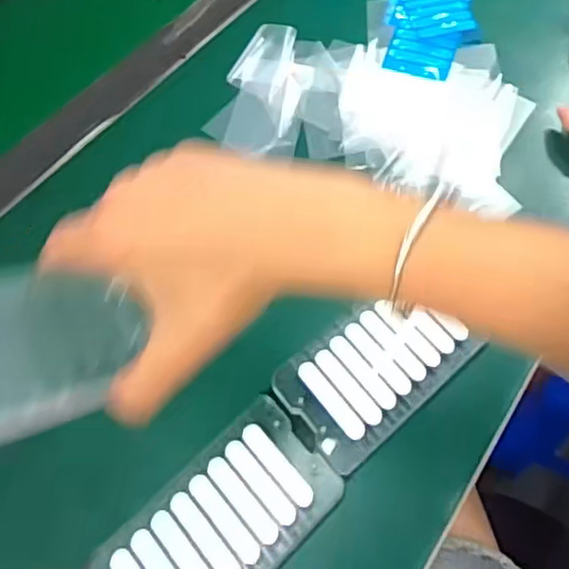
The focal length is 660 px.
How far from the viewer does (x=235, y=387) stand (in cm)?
40.3

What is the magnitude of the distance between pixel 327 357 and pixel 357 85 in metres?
0.219

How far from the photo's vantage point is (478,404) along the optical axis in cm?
38.2

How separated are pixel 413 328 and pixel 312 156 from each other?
0.152m

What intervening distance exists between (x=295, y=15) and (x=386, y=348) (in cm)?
30.7

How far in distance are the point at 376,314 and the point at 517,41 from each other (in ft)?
0.882

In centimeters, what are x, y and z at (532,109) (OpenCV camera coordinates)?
(19.3, -13.5, 47.7)

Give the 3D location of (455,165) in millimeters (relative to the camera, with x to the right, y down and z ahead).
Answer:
(126, -88, 463)

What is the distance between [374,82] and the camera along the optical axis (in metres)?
0.499

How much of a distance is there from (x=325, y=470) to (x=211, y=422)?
69 millimetres

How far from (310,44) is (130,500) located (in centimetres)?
35.0

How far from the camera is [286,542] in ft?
1.226

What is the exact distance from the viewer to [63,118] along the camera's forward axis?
495 mm

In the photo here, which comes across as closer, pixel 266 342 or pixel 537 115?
pixel 266 342

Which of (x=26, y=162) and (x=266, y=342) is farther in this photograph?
(x=26, y=162)

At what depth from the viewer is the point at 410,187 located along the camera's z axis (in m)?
0.459

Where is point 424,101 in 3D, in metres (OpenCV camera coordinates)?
(0.110, -0.144, 0.489)

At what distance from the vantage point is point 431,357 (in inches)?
15.75

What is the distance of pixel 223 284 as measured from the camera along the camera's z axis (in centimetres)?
28.1

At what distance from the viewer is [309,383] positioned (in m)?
0.399

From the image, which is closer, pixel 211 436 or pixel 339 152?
pixel 211 436
